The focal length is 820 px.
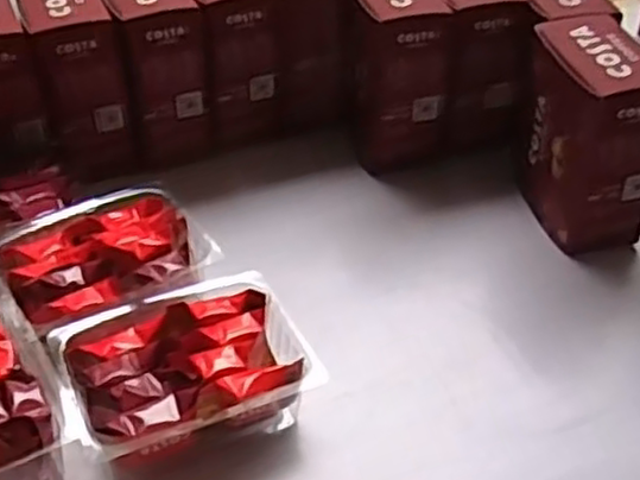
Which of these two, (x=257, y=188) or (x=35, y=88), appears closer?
(x=35, y=88)

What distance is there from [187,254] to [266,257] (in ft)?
0.329

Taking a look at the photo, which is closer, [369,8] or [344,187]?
[369,8]

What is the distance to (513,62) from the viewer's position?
570 mm

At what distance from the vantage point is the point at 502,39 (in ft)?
1.843

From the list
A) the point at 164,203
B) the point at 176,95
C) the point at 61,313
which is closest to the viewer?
the point at 61,313

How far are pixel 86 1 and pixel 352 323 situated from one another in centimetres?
27.0

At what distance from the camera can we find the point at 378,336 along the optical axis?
49.3cm

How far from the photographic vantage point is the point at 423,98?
1.873 feet

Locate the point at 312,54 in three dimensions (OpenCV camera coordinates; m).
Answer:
(-0.005, -0.134, 0.594)

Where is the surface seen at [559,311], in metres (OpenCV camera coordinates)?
(0.148, 0.044, 0.510)

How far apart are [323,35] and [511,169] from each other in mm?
166

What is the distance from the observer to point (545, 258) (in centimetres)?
55.1

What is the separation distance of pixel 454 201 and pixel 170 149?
0.691 ft

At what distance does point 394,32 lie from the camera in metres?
0.538

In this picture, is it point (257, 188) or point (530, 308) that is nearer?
point (530, 308)

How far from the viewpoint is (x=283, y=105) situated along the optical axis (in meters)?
0.617

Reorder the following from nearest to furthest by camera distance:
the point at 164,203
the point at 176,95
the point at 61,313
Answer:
the point at 61,313 < the point at 164,203 < the point at 176,95

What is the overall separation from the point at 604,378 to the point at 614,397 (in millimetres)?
15

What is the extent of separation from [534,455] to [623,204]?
0.611ft

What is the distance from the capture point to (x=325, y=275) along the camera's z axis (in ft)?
1.820

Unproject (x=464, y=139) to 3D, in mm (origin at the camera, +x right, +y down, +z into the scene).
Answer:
(104, -72, 594)

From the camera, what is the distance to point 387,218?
23.46 inches
